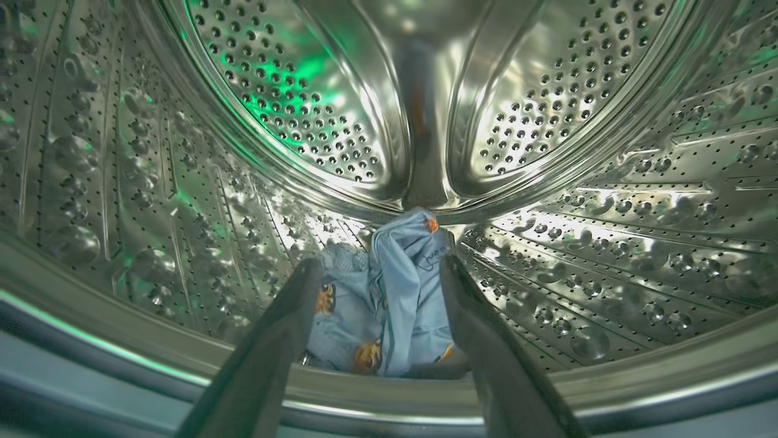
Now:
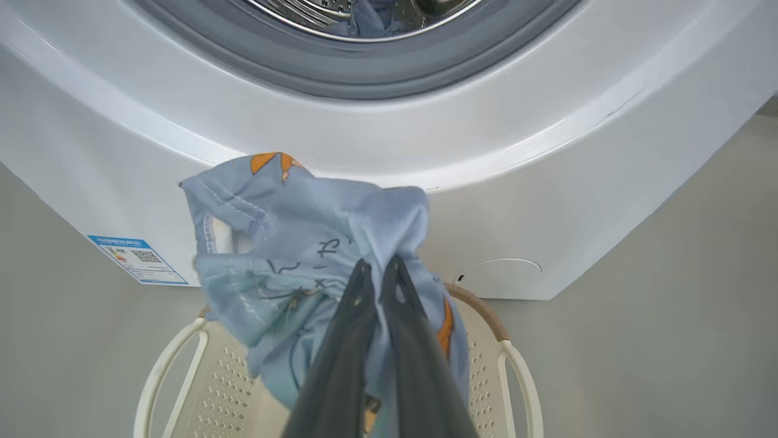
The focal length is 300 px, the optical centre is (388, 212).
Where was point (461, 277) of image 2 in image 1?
out of view
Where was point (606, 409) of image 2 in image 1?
out of view
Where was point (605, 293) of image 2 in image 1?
out of view
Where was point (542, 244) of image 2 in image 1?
out of view
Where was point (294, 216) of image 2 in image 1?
moved
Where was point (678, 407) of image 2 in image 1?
out of view
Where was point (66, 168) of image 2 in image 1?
out of view
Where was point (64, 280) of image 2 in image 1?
out of view
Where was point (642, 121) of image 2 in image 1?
out of view
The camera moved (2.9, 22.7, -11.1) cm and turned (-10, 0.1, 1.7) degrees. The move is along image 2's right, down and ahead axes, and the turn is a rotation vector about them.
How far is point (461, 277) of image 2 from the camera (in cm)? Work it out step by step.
In image 1: out of view, so can't triangulate
Depth by eye ~ 37.9 cm
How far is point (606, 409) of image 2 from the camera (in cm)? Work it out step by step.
In image 1: out of view, so can't triangulate
Depth by eye ~ 35.4 cm
